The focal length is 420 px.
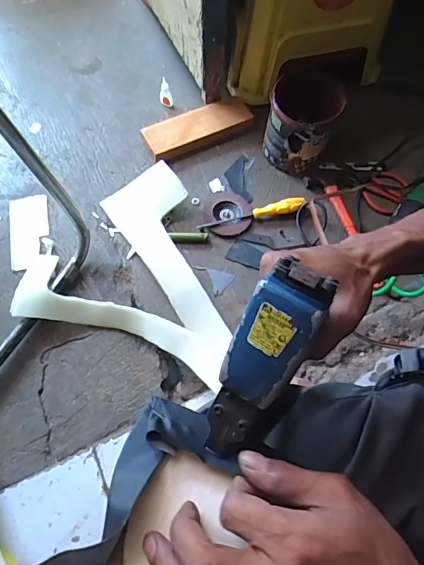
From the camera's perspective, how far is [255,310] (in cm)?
27.0

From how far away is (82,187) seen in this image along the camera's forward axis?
83.6cm

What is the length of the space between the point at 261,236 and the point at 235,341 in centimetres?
56.2

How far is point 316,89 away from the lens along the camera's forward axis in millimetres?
923

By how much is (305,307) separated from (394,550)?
0.147 meters

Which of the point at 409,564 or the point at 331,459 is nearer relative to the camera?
the point at 409,564

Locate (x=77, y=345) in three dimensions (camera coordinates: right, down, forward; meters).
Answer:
(-0.228, 0.105, 0.726)

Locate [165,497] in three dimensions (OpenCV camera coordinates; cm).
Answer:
(-3.1, 14.3, 29.5)

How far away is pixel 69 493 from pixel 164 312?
11.82 inches

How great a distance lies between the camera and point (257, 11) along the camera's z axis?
29.86 inches

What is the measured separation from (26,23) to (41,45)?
0.295 ft

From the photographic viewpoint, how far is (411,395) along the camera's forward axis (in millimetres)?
428

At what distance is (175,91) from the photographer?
927 mm

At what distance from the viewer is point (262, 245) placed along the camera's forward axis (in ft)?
2.664

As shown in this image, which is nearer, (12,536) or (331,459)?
(331,459)

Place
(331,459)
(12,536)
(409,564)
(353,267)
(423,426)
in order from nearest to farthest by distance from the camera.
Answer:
(409,564) < (353,267) < (331,459) < (423,426) < (12,536)

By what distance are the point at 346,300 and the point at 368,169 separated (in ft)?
2.188

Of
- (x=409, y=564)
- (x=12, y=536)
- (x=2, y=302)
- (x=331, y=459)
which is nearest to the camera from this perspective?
(x=409, y=564)

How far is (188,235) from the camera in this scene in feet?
2.611

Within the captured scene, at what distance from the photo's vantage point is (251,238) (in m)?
0.814

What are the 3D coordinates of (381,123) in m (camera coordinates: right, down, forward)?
(0.382, -0.361, 0.935)

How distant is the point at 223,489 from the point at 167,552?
0.187 ft

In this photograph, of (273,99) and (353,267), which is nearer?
(353,267)
